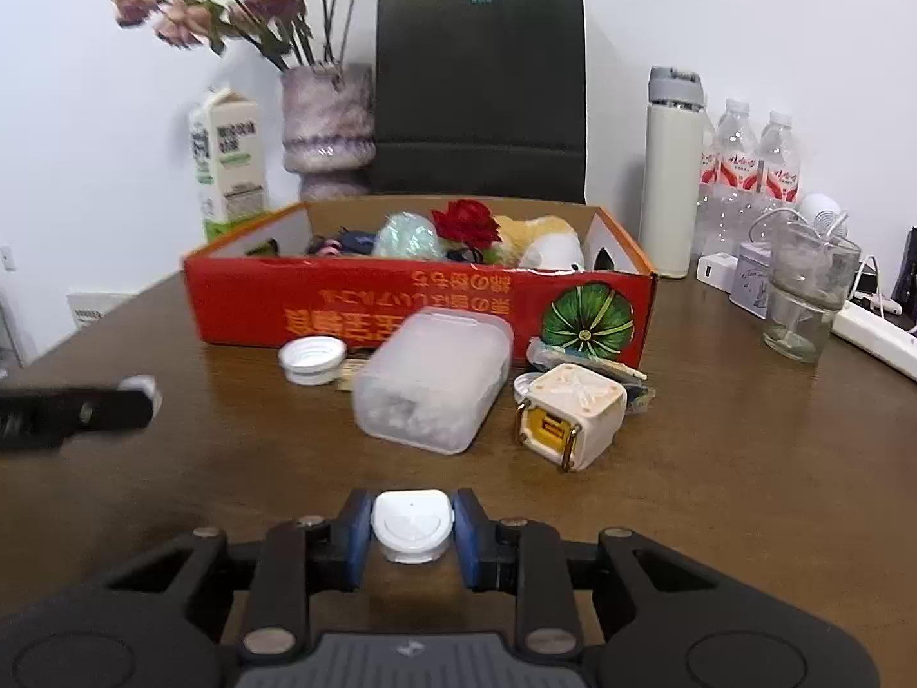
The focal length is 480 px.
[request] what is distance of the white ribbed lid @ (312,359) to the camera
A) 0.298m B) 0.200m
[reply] A)
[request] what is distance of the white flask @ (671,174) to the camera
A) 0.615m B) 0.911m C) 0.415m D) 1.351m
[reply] C)
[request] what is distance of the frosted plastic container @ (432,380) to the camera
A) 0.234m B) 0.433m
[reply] A)
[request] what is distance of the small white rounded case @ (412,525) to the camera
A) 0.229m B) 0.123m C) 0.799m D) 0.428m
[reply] B)
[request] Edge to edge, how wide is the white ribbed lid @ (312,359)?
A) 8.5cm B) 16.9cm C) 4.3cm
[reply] C)
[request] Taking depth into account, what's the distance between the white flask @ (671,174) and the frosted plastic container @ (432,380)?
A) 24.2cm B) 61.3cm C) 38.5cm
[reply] C)
